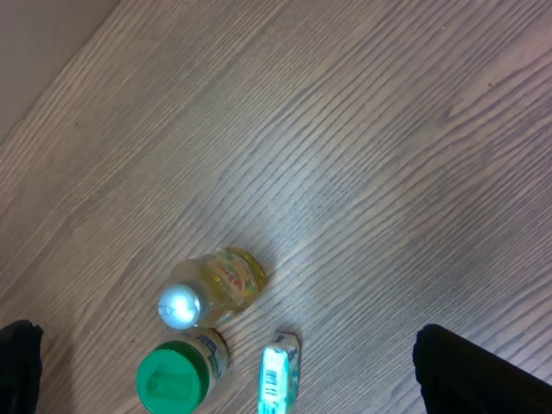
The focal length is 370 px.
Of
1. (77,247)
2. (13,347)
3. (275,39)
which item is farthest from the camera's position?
(77,247)

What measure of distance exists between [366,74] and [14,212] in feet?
1.542

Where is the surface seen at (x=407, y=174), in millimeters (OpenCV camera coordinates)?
(129, -33, 383)

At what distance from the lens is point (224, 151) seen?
416 millimetres

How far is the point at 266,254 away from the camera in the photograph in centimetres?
40.5

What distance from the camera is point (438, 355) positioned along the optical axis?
0.294ft

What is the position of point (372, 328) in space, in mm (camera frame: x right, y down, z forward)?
(95, 121, 385)

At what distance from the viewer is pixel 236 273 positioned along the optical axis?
0.343 metres

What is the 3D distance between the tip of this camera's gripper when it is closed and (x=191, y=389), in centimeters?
27.5

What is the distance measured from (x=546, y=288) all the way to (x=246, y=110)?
333 mm

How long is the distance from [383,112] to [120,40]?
0.324 metres

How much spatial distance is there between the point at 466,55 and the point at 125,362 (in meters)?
0.495

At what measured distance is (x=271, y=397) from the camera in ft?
1.139

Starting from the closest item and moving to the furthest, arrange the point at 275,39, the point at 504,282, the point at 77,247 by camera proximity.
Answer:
the point at 504,282, the point at 275,39, the point at 77,247

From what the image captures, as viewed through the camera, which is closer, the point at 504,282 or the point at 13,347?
the point at 13,347

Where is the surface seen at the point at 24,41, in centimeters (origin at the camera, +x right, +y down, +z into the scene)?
(-28.5, -18.8, 39.2)

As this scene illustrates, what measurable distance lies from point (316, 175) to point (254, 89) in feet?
0.388

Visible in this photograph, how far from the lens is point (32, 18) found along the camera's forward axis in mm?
379

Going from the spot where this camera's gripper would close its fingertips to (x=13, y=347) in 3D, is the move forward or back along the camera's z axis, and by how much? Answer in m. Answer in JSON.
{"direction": "back", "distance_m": 0.017}

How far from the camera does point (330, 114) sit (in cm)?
39.7

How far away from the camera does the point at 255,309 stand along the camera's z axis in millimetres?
405

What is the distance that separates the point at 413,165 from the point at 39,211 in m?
0.452

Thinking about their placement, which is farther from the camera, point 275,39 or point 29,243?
point 29,243

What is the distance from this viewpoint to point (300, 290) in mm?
398

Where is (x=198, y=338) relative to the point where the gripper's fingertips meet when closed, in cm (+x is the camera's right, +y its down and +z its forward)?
(-7.0, 10.0, 28.1)

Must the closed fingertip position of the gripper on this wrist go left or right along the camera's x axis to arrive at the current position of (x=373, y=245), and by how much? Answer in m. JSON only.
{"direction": "right", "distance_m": 0.106}

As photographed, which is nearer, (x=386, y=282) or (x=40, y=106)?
(x=386, y=282)
